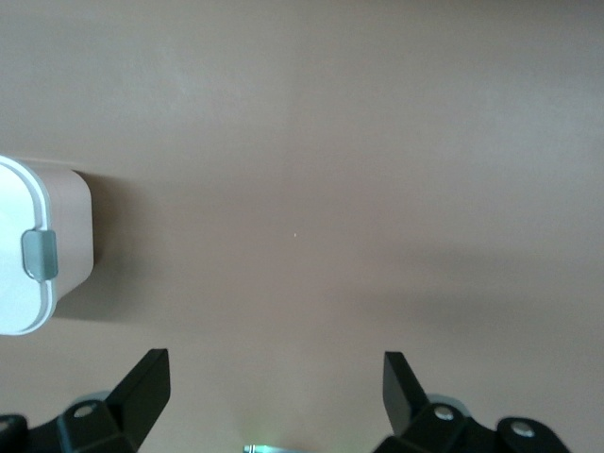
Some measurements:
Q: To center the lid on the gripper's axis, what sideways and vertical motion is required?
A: left: 31.3cm and up: 1.3cm
